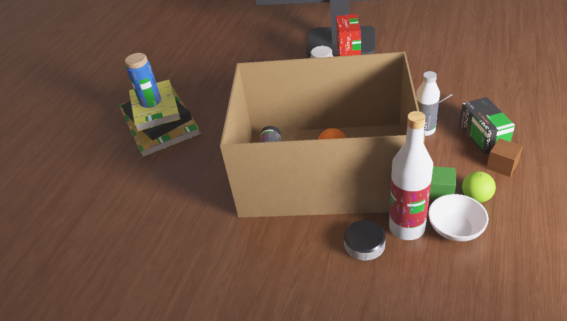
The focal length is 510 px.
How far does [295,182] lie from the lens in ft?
3.561

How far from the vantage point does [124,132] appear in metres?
1.454

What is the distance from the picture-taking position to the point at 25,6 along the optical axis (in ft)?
7.087

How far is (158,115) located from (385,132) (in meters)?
0.602

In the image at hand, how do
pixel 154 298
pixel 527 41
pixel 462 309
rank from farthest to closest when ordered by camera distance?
pixel 527 41 > pixel 154 298 > pixel 462 309

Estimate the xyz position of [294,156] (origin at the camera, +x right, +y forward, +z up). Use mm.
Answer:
(22, 1035, 7)

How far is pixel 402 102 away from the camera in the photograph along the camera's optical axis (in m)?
1.256

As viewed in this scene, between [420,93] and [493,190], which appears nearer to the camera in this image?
[493,190]

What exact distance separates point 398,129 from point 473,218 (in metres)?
0.333

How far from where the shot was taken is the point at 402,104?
1258 millimetres

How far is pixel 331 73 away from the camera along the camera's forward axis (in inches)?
48.96

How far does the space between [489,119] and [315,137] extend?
427 millimetres

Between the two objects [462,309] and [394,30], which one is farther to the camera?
[394,30]

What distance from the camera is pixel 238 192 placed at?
1.115 meters

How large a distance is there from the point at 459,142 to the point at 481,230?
1.023 ft

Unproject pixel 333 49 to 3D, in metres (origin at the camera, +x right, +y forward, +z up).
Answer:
(0.161, 1.633, 0.354)

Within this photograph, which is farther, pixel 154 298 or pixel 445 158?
pixel 445 158

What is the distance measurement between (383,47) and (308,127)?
45.5cm

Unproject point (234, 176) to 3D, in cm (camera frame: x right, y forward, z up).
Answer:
(-10.4, 108.3, -3.5)

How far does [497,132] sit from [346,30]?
0.474 metres

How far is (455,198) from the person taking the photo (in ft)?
3.622

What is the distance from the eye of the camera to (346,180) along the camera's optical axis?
1.075 metres

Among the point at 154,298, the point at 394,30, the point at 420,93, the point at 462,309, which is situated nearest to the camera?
the point at 462,309
